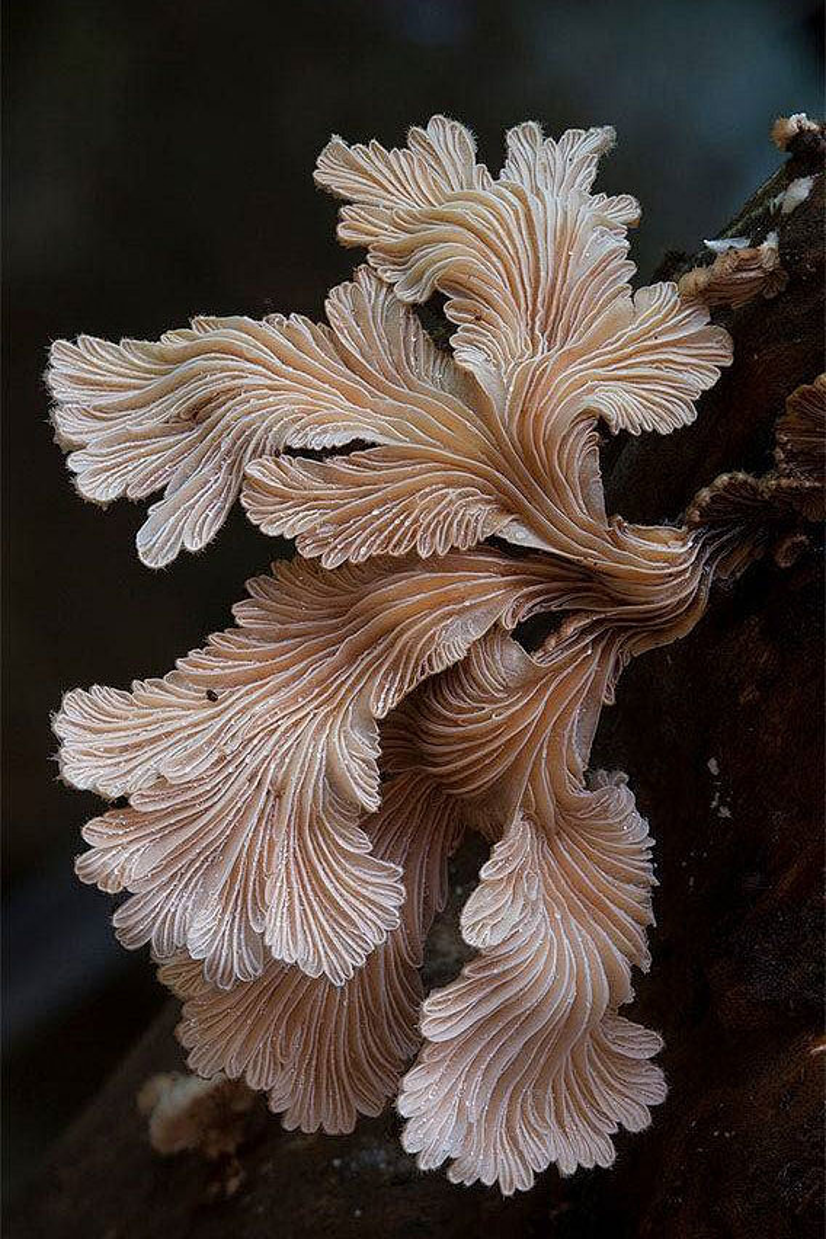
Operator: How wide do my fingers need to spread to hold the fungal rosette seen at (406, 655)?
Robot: around 2.3 centimeters
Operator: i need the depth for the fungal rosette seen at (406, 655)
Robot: around 5.5 centimeters
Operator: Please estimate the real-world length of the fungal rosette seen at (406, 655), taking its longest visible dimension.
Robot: around 4.0 centimeters
